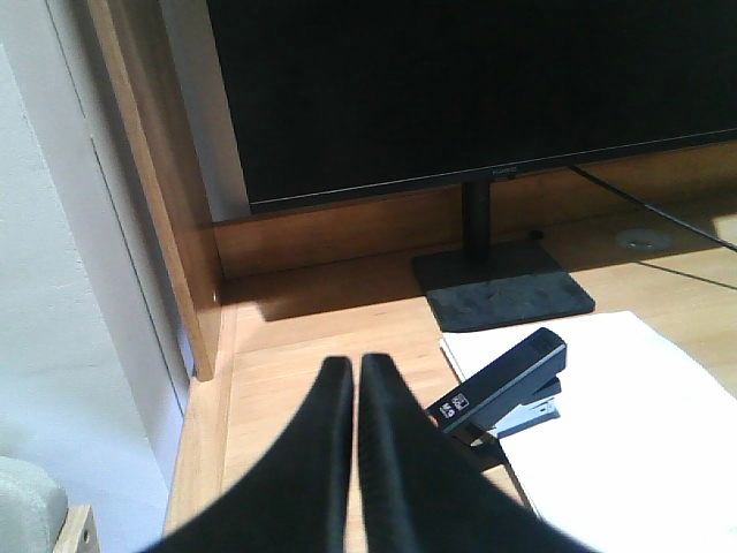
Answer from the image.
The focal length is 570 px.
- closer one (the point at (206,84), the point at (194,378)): The point at (194,378)
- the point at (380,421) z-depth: 89 mm
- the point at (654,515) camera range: 389 mm
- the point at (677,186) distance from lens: 814 mm
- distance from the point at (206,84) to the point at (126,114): 235 mm
